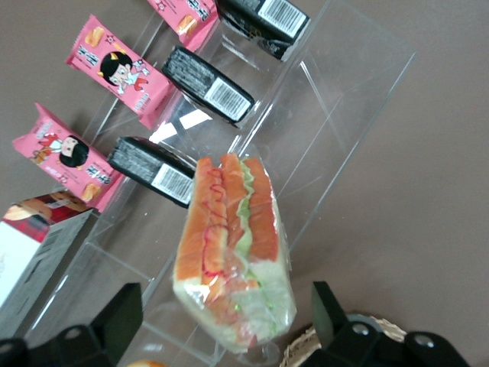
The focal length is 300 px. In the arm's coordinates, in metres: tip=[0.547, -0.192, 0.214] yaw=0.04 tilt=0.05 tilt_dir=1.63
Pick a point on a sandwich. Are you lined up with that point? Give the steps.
Sandwich: pixel (233, 252)
Spot straight below the gripper: (229, 285)
Error right in the picture ≈ 0.004 m
Error up in the picture ≈ 0.025 m
Picture right, in the arm's axes = (cos(yaw), sin(yaw)) = (cos(0.04), sin(0.04)) = (0.999, 0.040)
Picture up, in the arm's axes = (-sin(yaw), cos(yaw)) = (-0.040, 0.999)
Move = error right × picture right + error up × picture up = 0.004 × (0.999, 0.040) + 0.025 × (-0.040, 0.999) = (0.003, 0.025) m
New position = tip + move = (0.547, -0.192) + (0.003, 0.025) = (0.550, -0.167) m
Length of the move = √(0.003² + 0.025²) = 0.025 m
Lined up (within 0.02 m)? 0.025 ≥ 0.02, so no
